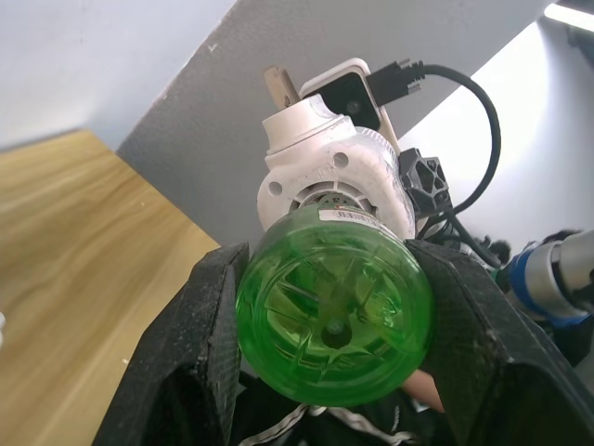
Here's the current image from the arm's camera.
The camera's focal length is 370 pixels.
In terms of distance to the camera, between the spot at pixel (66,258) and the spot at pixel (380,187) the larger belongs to the spot at pixel (66,258).
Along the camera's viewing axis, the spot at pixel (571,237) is 28.9 centimetres out.
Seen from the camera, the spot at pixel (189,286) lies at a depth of 7.4 centimetres.
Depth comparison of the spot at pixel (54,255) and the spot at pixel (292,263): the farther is the spot at pixel (54,255).
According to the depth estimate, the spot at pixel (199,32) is 58.7 centimetres from the camera.
